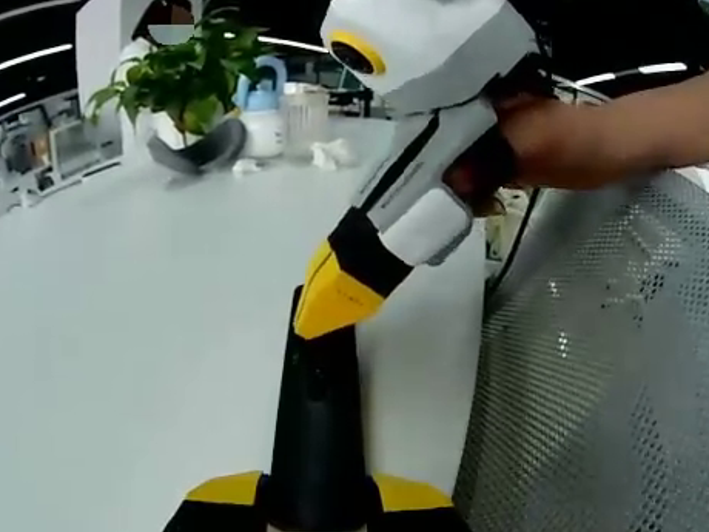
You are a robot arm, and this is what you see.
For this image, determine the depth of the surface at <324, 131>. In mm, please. 526 millimeters from the camera.
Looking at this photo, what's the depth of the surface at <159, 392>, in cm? I'd estimate 14.1 centimeters.
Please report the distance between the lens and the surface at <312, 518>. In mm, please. Roughly 87 millimeters.
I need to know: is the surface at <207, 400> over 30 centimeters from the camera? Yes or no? no
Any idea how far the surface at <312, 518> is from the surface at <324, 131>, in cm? It comes to 54.3 centimeters.
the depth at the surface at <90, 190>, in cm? 51.3 centimeters, roughly.
